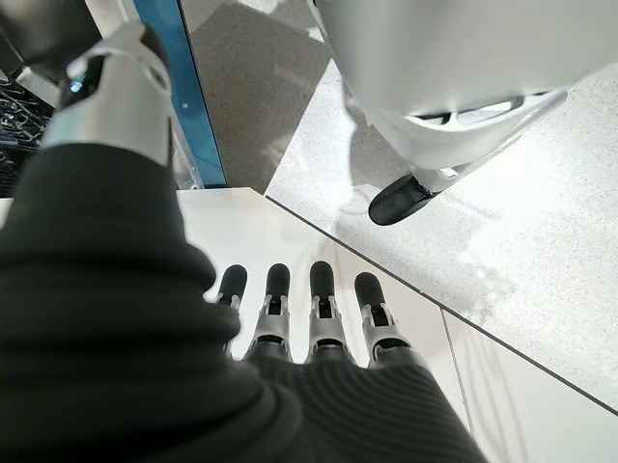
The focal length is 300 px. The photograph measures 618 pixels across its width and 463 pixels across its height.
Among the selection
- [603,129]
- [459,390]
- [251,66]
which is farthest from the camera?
[251,66]

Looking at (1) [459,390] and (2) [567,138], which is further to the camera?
(2) [567,138]

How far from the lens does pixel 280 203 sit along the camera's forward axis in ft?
2.188

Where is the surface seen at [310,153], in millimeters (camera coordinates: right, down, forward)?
(46, -125, 630)

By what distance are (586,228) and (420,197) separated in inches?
9.60

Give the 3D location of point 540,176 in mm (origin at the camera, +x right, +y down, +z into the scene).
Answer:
(398, -59, 494)

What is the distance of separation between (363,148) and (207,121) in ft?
1.034

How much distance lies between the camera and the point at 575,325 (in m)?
0.513

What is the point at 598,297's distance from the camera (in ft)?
1.631

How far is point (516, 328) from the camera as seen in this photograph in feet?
1.781

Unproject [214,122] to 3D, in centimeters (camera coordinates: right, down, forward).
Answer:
(-17.0, -21.0, 70.7)

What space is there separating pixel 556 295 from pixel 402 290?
0.278m

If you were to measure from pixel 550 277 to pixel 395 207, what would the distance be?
26.7 centimetres

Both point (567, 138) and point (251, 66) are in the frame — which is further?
point (251, 66)

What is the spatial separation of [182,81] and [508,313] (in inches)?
24.71

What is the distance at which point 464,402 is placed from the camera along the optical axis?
28.3 centimetres

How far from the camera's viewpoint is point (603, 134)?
455 millimetres

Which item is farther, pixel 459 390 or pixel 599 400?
pixel 599 400

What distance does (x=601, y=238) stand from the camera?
48.4cm

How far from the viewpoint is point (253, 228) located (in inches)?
16.18

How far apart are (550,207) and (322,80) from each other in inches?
17.63

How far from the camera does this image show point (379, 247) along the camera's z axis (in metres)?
0.601

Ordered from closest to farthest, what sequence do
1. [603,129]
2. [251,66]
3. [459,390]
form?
[459,390] < [603,129] < [251,66]
